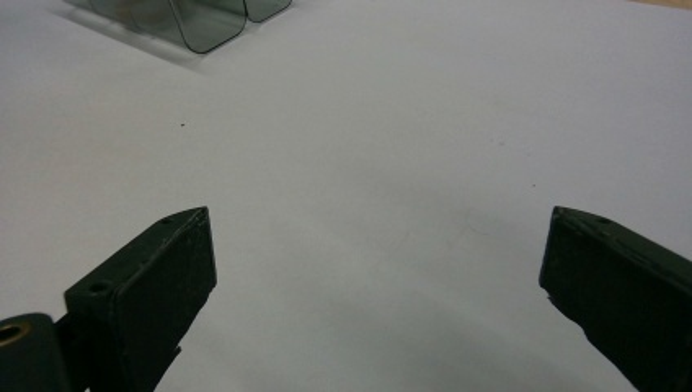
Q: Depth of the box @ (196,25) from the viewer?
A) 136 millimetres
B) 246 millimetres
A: B) 246 millimetres
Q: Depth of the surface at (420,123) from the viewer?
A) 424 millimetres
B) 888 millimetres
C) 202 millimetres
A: C) 202 millimetres
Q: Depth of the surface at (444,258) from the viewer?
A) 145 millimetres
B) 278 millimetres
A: A) 145 millimetres
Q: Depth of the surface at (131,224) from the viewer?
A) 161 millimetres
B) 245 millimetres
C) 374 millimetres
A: A) 161 millimetres
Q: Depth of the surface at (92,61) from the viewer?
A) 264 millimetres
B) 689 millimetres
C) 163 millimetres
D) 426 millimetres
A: A) 264 millimetres
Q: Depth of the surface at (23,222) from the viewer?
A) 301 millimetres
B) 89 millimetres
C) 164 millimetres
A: C) 164 millimetres
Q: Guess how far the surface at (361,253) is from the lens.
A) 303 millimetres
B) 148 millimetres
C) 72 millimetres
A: B) 148 millimetres
